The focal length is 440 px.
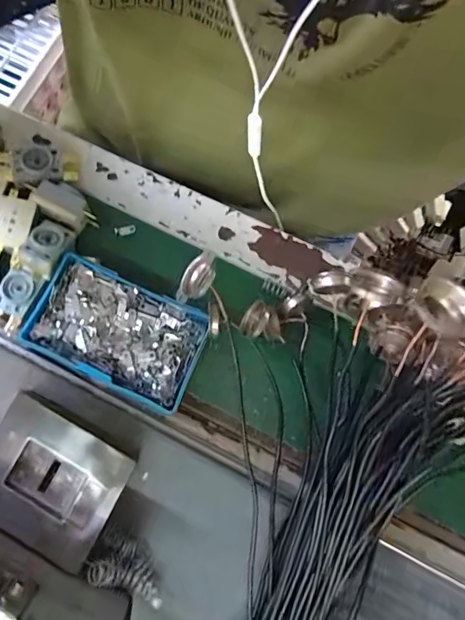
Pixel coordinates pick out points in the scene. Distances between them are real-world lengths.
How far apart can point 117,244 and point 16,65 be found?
0.42 metres

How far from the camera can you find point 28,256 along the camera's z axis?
0.927 feet

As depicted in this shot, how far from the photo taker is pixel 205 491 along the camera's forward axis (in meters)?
0.28

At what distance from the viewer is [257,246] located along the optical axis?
33.8cm

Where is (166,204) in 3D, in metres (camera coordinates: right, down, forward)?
(-0.054, -0.084, 0.332)

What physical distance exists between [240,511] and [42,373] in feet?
0.49

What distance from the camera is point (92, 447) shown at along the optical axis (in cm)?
24.8

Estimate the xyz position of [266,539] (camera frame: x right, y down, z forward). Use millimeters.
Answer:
(15, 129, 267)

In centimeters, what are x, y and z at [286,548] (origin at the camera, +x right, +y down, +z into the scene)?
(2.6, 13.3, 26.8)

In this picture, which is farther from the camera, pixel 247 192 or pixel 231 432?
pixel 247 192

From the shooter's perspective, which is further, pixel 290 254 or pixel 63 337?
pixel 290 254

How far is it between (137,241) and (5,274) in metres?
0.11

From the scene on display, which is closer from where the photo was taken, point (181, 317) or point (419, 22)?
point (419, 22)

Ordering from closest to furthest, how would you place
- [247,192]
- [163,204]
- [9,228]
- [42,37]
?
[9,228] < [163,204] < [247,192] < [42,37]

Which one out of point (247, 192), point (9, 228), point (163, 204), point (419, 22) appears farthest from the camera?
point (247, 192)

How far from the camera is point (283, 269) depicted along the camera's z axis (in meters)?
0.34

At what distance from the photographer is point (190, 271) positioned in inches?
10.71

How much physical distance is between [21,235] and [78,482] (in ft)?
0.56

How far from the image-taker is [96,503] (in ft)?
0.80

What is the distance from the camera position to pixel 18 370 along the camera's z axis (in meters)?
0.27

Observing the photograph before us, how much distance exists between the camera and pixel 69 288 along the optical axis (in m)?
0.29

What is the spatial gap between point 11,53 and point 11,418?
1.872 ft

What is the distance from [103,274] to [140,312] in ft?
0.12
